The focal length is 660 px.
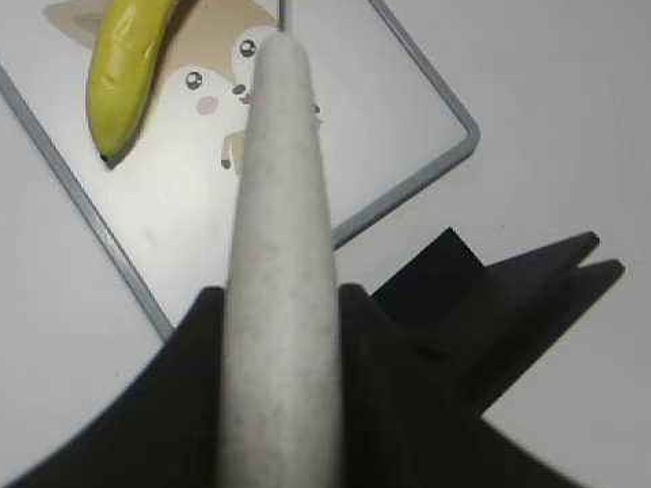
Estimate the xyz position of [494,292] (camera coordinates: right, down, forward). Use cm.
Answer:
(7.8, 2.2, 31.7)

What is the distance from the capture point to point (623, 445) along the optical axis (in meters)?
0.397

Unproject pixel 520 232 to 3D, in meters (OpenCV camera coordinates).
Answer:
(0.116, -0.007, 0.407)

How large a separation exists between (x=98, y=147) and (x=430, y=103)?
0.198 m

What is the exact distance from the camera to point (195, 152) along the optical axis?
379mm

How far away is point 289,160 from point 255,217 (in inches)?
0.48

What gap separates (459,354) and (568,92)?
234mm

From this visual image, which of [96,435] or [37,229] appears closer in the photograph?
[96,435]

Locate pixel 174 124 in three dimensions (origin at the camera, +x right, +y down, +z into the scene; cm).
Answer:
(-8.8, -7.0, 38.0)

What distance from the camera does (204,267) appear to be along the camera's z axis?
0.370m

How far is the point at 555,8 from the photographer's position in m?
0.434

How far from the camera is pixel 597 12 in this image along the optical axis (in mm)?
439

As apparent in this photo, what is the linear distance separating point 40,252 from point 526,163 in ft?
0.953

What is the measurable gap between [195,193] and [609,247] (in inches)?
9.83

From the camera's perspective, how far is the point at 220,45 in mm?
391

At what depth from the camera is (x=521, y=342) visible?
0.262 meters

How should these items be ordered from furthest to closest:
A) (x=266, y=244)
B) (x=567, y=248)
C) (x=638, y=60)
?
(x=638, y=60) > (x=567, y=248) > (x=266, y=244)

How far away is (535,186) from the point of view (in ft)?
1.354

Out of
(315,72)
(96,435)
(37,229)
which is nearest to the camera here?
(96,435)

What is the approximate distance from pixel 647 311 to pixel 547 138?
117mm

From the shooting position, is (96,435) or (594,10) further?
(594,10)

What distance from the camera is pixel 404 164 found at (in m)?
0.397

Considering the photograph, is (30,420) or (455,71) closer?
(30,420)
